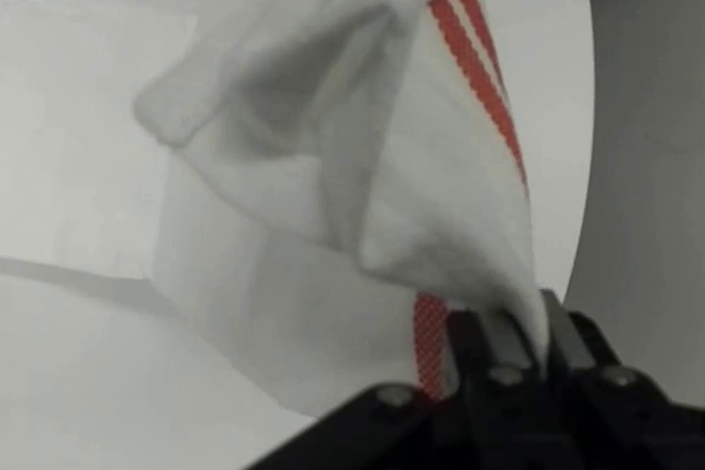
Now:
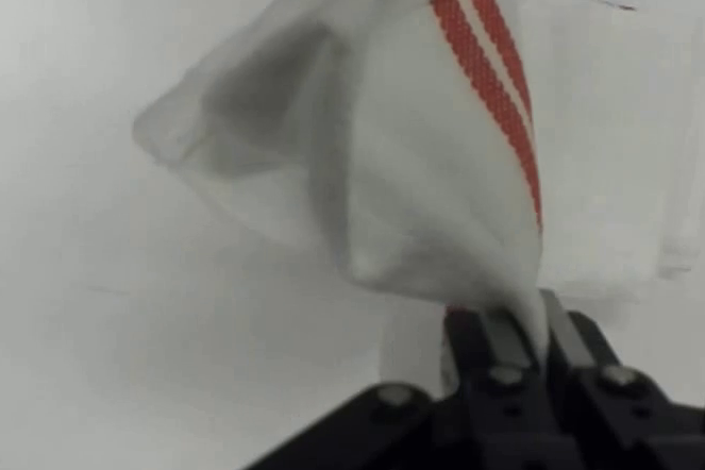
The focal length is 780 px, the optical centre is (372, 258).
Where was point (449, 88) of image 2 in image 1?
moved
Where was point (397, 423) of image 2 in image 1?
on the gripper
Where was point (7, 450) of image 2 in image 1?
out of view
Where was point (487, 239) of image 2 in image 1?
moved
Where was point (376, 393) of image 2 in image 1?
on the gripper
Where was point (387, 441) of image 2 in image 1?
on the gripper
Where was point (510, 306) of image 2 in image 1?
on the gripper
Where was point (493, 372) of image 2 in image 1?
on the gripper
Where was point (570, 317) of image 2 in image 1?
on the gripper
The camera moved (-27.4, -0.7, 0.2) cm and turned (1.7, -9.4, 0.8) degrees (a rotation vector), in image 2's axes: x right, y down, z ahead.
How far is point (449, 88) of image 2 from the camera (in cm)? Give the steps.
Same point in image 1: it moved, so can't triangulate
Estimated depth ≈ 15.5 cm
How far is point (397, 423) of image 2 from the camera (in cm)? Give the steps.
Same point in image 1: it moves with the camera, so can't triangulate
Estimated depth ≈ 11.4 cm
